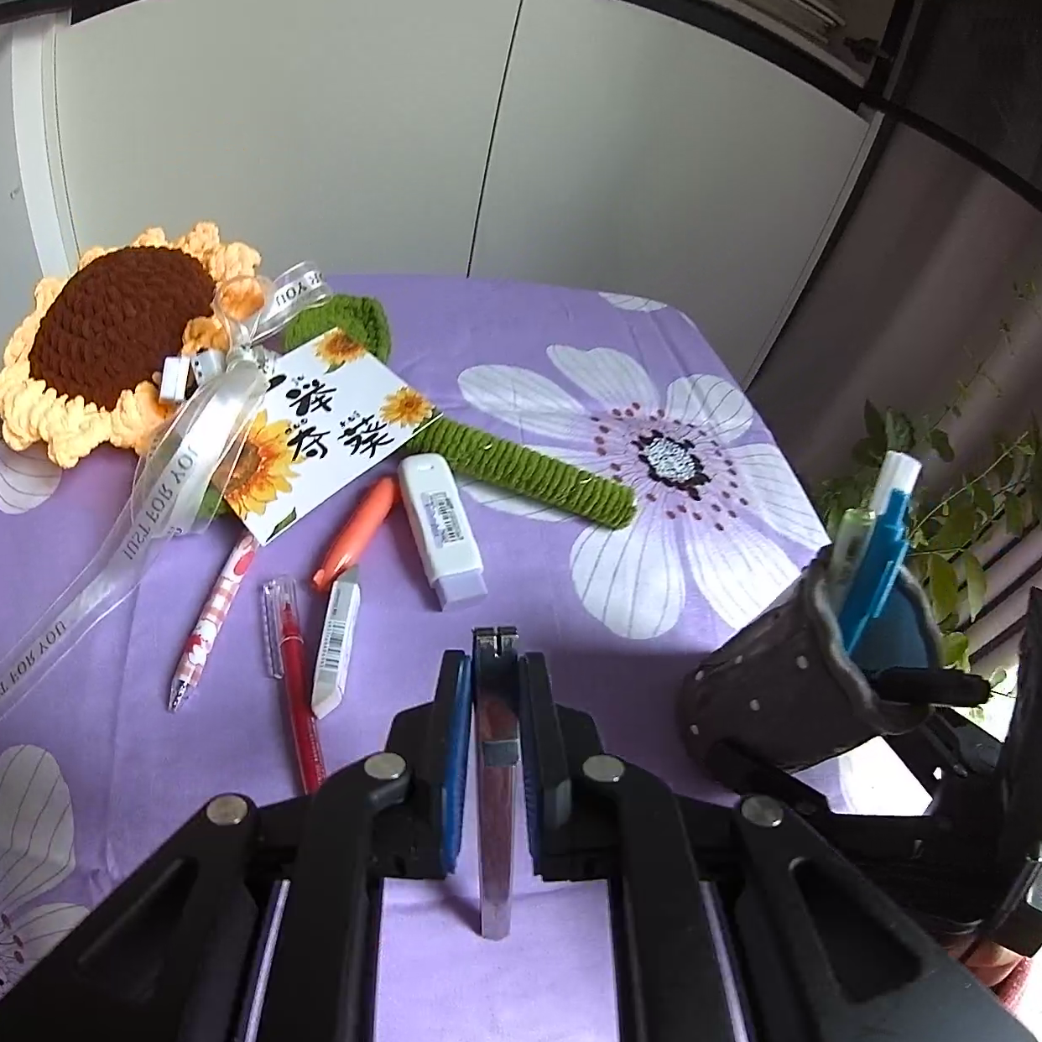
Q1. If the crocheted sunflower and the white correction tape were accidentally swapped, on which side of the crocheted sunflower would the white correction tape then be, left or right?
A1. left

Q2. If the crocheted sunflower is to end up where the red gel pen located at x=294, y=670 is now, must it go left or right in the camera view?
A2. right

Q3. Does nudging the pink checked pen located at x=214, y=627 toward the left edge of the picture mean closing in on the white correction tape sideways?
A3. no

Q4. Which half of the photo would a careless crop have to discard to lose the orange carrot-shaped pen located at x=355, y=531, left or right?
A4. left

